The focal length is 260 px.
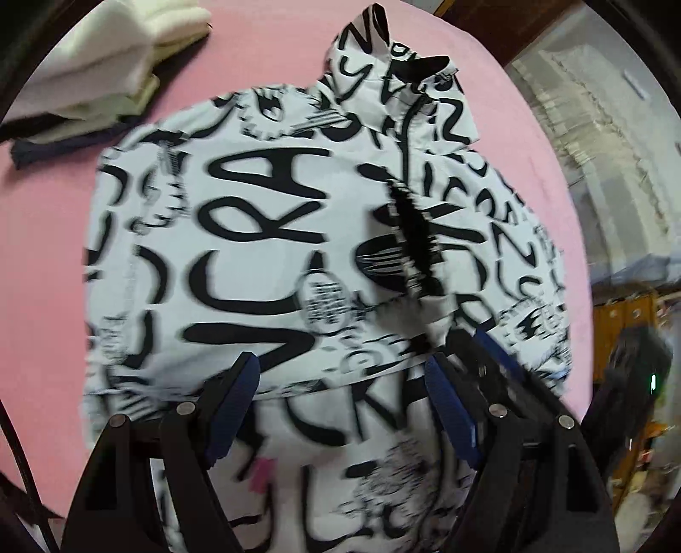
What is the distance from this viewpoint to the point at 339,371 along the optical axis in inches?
7.67

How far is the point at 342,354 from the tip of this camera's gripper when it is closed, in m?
0.071

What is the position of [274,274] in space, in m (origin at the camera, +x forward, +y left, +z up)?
(0.194, 0.050, 0.011)

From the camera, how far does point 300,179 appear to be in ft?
0.725

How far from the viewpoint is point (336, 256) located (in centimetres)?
21.9

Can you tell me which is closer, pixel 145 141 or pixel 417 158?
pixel 145 141

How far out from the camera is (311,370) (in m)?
0.189

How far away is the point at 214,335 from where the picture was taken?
16.6 cm

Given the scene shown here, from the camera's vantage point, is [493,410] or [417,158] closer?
[493,410]

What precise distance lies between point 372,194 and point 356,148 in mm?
58

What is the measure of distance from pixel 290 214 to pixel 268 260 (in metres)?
0.045

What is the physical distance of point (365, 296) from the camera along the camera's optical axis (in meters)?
0.223

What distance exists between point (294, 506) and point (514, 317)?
0.313m

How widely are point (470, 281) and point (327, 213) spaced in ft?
0.550

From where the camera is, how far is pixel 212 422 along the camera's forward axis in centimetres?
6.6

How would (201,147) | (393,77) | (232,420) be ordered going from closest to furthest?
(232,420), (201,147), (393,77)

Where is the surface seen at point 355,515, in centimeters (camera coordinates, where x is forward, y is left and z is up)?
(17.2, -1.3, -20.3)

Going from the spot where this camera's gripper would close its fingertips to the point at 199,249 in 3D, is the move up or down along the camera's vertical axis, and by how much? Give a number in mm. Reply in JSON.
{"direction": "up", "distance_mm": 64}

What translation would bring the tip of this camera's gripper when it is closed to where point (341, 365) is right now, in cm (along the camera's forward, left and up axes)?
(6.6, -0.1, -2.4)

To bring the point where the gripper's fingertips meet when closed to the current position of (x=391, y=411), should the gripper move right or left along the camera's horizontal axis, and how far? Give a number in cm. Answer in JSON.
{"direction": "right", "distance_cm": 4.3}

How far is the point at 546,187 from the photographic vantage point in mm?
412

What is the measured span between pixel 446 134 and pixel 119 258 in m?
0.411

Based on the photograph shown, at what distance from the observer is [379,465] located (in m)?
0.187

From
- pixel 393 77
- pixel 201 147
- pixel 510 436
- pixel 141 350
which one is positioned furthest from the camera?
pixel 393 77

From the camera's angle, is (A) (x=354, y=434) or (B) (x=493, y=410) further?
(A) (x=354, y=434)

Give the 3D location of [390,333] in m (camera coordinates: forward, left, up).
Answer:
(0.220, -0.042, -0.038)

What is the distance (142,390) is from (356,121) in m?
0.334
